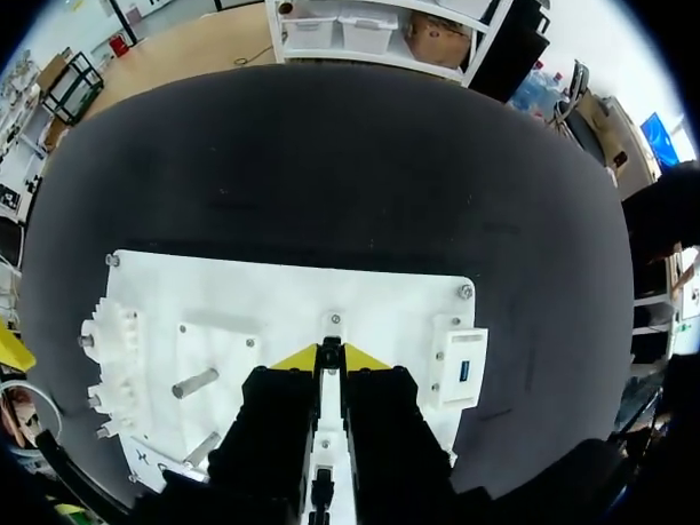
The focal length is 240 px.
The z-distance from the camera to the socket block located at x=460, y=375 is 4.7 inches.
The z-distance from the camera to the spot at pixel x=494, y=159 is 7.2 inches.
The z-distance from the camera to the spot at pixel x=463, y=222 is 6.5 inches.
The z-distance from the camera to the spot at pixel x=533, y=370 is 5.8 inches.
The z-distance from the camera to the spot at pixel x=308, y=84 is 7.2 inches.
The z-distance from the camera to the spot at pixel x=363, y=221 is 6.3 inches.
